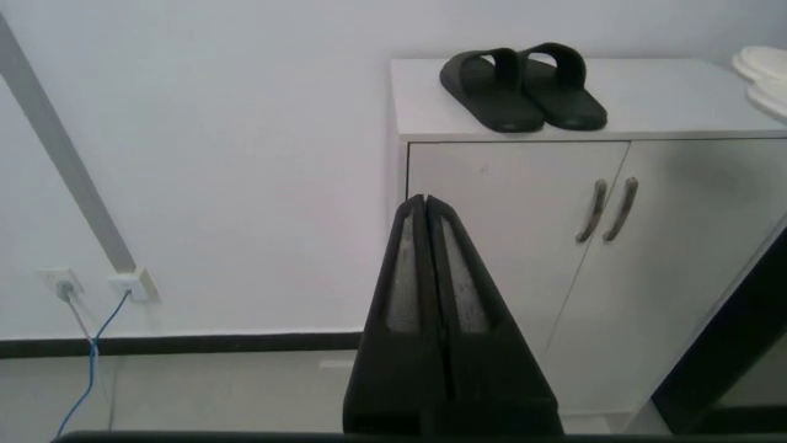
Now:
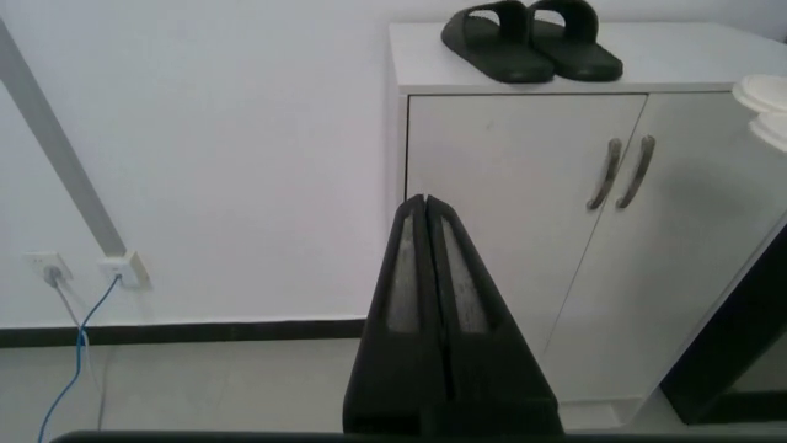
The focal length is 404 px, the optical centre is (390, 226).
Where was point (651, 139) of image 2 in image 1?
[634, 181]
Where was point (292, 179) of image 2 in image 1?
[296, 200]
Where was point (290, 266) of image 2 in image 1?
[294, 281]
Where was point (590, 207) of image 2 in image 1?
[579, 240]
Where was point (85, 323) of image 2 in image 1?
[98, 335]
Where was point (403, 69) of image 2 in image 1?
[403, 115]
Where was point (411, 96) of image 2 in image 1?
[411, 143]
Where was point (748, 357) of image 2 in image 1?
[732, 374]
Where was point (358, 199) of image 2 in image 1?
[360, 220]
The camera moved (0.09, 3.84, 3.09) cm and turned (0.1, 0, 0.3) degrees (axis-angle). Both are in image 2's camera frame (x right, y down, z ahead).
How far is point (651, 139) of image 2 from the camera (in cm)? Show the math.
In image 1: (634, 181)
Lens distortion: small
Corrected for the turn = (634, 181) rotated by (-0.1, 0, -0.3) degrees = (634, 180)
Shift in y = 180 - 139 = 41 px
Pixels from centre = 180 - 226 = -46 px
Depth = (focal length * move down - pixels from centre * move ahead) / shift = (404 * 3.84 - (-46) * 3.09) / 41 = (1551.36 - (-142.14)) / 41 = 1693.5 / 41 = 41.3 cm
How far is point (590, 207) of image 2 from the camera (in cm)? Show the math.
In image 1: (579, 240)
Lens distortion: small
Corrected for the turn = (579, 240) rotated by (-0.1, 0, -0.3) degrees = (579, 240)
Shift in y = 240 - 207 = 33 px
Pixels from centre = 240 - 226 = 14 px
Depth = (focal length * move down - pixels from centre * move ahead) / shift = (404 * 3.84 - 14 * 3.09) / 33 = (1551.36 - 43.26) / 33 = 1508.1 / 33 = 45.7 cm
